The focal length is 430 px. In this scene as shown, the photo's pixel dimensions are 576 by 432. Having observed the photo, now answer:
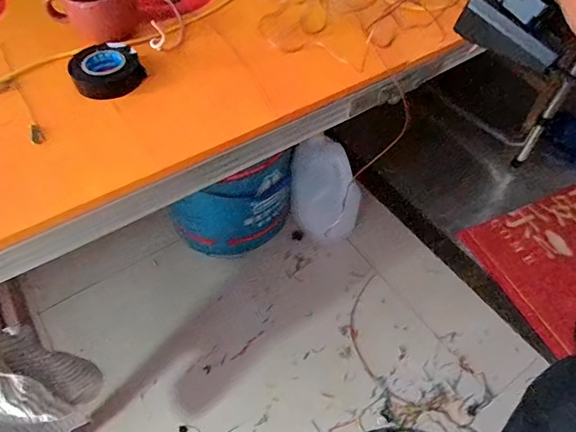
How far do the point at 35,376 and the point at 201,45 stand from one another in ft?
1.181

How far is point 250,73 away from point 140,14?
0.134 metres

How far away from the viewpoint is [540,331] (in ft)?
2.655

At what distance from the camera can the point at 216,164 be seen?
1.230ft

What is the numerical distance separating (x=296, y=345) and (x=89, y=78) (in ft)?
1.896

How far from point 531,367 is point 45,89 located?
82.8 centimetres

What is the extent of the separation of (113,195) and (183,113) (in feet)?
0.321

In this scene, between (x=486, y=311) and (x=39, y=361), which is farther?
(x=486, y=311)

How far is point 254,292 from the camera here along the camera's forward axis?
0.848 metres

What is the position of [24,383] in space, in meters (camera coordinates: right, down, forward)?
(-0.243, 0.155, 0.397)

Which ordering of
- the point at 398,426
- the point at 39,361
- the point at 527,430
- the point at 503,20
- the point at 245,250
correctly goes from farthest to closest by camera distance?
1. the point at 245,250
2. the point at 398,426
3. the point at 39,361
4. the point at 527,430
5. the point at 503,20

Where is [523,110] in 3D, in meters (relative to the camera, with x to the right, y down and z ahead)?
(0.543, -0.243, 0.989)

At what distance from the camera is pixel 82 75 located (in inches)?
14.81

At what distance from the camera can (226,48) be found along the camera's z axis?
430 mm

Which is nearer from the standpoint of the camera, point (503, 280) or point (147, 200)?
point (147, 200)

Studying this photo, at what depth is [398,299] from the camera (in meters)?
0.844

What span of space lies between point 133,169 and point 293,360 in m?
0.539

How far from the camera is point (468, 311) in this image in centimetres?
81.7

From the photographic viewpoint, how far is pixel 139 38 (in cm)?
41.3

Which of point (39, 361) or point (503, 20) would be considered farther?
point (39, 361)

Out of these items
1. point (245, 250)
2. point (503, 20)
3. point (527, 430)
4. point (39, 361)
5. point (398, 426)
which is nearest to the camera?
point (503, 20)

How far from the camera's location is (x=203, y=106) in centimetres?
38.4

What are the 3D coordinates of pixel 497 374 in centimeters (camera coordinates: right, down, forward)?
(36.9, 27.8, 75.5)
